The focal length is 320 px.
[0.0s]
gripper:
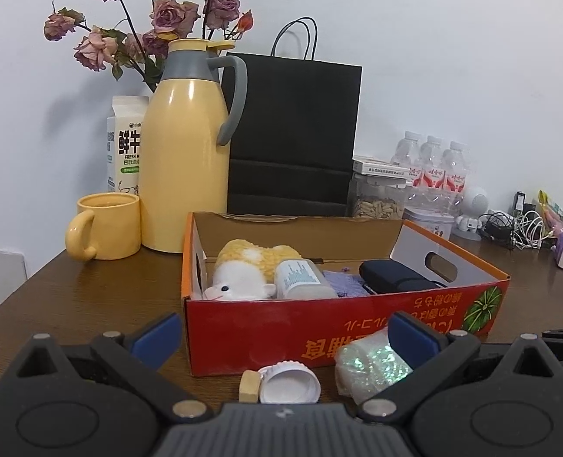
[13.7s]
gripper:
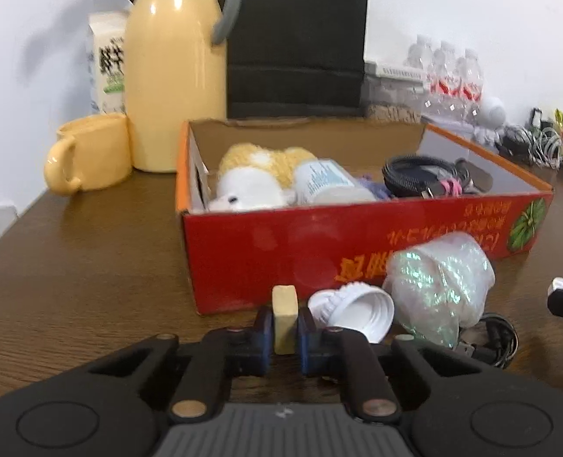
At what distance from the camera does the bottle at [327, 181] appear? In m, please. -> 0.206
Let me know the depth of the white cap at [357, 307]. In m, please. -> 0.150
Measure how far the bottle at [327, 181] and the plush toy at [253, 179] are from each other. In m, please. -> 0.065
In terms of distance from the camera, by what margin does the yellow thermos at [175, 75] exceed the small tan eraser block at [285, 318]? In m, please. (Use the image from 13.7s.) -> 0.203
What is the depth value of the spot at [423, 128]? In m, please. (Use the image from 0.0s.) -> 0.687
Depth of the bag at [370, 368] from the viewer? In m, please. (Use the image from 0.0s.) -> 0.185
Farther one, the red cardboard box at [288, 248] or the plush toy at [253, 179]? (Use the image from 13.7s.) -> plush toy
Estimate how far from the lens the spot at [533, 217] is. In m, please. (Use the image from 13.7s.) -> 0.232
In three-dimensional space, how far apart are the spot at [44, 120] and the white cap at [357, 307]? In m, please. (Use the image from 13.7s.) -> 0.746
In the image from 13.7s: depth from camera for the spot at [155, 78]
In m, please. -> 0.331
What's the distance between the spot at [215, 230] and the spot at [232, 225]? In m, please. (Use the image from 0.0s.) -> 0.024
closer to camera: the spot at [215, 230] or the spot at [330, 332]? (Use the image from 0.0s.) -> spot at [330, 332]
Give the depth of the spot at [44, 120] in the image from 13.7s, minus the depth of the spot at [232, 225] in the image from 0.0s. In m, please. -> 0.127
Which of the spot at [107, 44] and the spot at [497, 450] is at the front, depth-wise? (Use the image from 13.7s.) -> spot at [497, 450]
